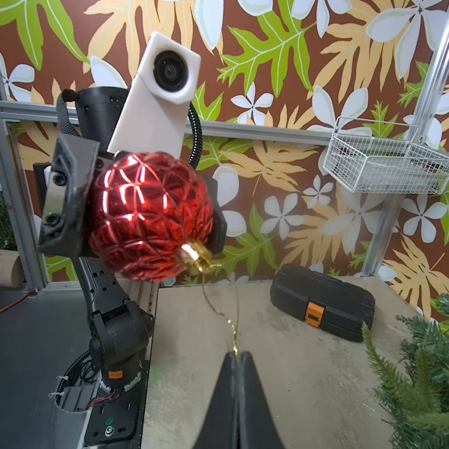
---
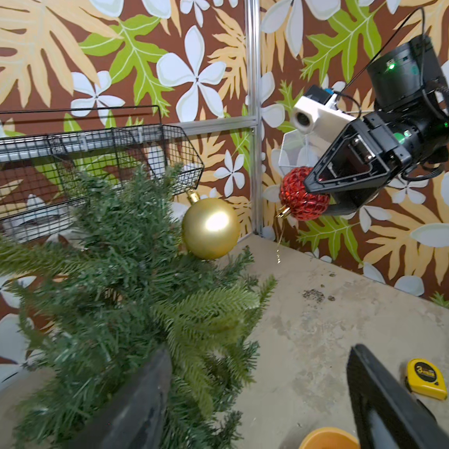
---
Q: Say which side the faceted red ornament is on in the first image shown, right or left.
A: left
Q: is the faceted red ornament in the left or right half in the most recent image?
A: right
